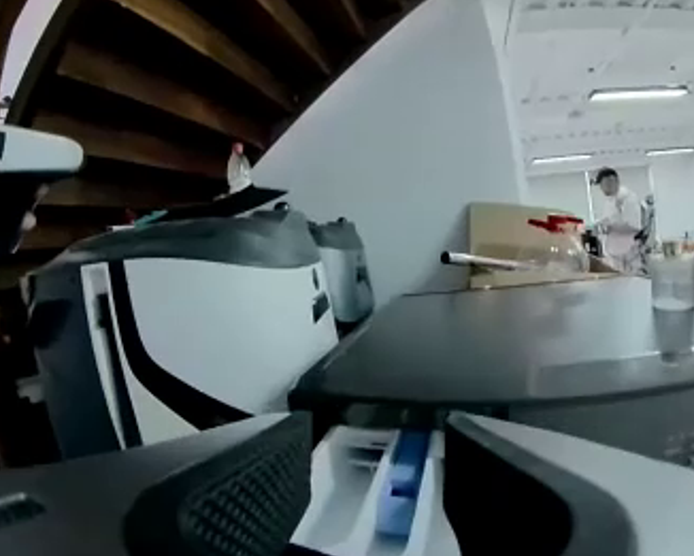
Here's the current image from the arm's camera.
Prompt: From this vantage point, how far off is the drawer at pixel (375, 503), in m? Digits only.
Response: 0.216

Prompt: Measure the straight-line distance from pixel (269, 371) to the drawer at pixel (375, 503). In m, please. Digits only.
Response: 0.351

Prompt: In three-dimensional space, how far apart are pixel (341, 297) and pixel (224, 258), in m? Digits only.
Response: 0.764

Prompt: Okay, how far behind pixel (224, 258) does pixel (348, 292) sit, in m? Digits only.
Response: 0.769

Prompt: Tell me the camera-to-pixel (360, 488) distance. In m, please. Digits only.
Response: 0.287

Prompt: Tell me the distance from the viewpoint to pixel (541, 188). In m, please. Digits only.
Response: 4.807

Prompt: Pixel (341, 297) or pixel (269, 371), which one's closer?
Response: pixel (269, 371)

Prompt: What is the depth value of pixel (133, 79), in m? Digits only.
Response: 0.931

